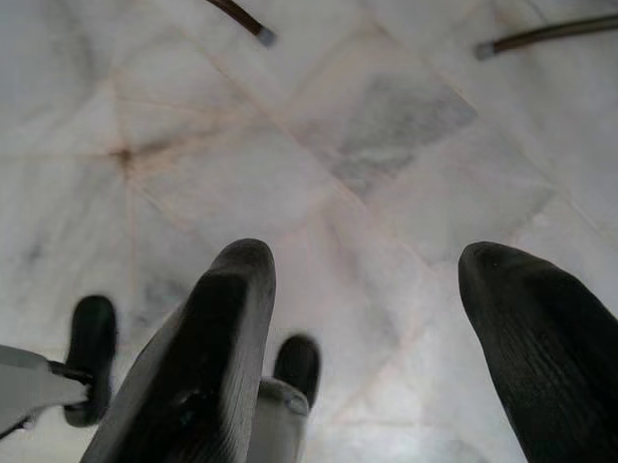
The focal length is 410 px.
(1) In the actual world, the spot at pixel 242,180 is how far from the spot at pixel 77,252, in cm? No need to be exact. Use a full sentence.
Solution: The vector from the spot at pixel 242,180 to the spot at pixel 77,252 has a length of 30 centimetres.
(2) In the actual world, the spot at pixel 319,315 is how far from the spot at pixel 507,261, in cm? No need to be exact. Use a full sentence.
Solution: The vector from the spot at pixel 319,315 to the spot at pixel 507,261 has a length of 58 centimetres.
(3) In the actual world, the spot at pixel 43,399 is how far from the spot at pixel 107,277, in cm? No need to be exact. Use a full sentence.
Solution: The vector from the spot at pixel 43,399 to the spot at pixel 107,277 has a length of 24 centimetres.
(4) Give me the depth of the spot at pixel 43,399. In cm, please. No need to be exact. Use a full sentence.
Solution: The range from the camera to the spot at pixel 43,399 is 45 centimetres.
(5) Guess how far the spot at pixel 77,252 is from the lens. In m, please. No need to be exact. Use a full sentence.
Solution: The depth of the spot at pixel 77,252 is 0.67 metres.
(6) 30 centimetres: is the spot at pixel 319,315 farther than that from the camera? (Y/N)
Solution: Y
